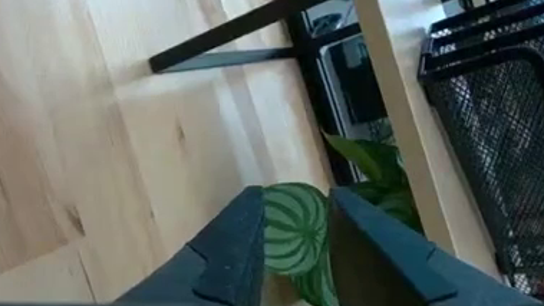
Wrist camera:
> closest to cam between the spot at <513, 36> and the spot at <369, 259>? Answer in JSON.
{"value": "spot at <369, 259>"}
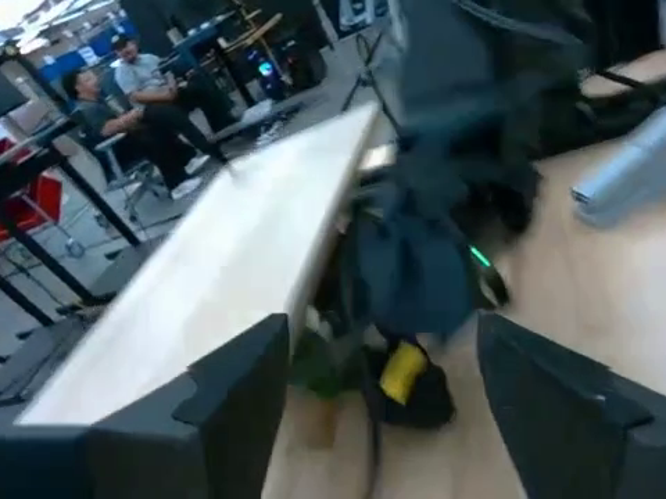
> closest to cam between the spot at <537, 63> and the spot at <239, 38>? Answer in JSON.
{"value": "spot at <537, 63>"}
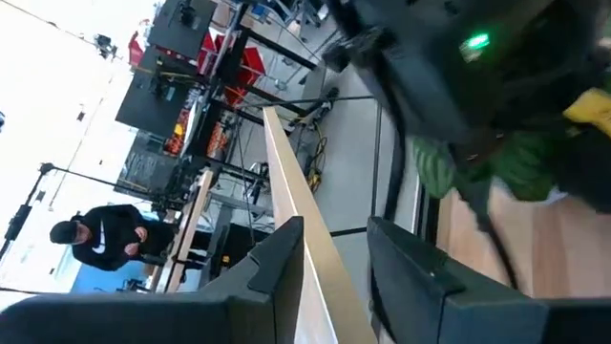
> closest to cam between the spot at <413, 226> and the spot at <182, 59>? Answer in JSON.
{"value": "spot at <413, 226>"}
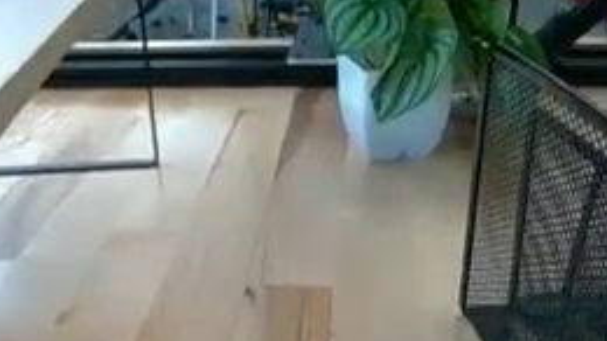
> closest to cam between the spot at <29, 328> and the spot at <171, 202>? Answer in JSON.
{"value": "spot at <29, 328>"}
